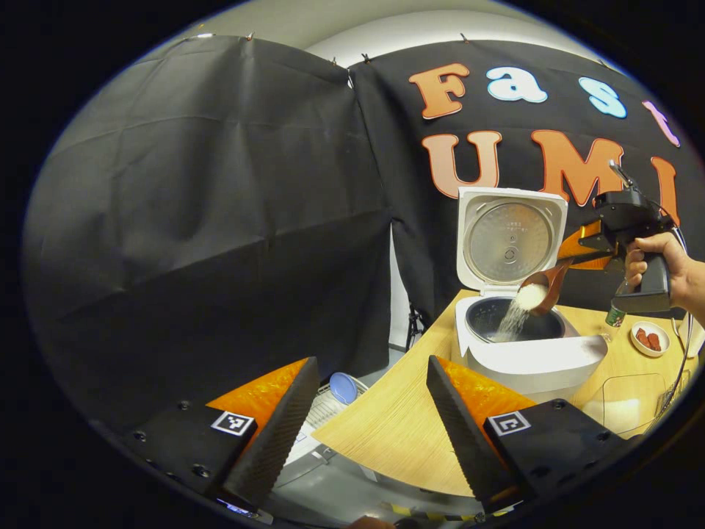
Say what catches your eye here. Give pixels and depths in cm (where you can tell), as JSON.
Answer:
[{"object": "spoon", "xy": [543, 288]}, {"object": "rice cooker", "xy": [531, 353], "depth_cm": 22.5}]

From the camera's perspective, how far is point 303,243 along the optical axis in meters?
0.681

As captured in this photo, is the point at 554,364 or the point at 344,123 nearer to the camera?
the point at 554,364

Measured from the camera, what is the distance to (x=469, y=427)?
0.061 m

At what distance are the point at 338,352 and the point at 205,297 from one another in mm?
683

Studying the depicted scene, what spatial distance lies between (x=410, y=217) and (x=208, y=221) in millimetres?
860

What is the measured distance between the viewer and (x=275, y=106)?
0.568m

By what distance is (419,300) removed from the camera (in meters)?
1.214

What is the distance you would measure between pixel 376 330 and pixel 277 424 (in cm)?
121.5

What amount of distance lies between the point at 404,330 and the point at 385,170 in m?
1.034

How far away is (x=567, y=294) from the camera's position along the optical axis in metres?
0.579

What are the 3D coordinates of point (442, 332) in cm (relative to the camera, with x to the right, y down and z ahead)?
(25.8, 22.3, 61.8)

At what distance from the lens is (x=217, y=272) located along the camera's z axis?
0.477 m

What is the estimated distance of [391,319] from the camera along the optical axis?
53.10 inches

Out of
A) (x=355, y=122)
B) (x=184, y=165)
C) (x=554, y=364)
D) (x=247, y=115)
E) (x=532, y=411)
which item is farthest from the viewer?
(x=355, y=122)

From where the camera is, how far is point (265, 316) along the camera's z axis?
61.5 centimetres

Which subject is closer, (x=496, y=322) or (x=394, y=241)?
(x=496, y=322)

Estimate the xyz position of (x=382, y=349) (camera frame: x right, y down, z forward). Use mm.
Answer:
(179, 584, 1331)
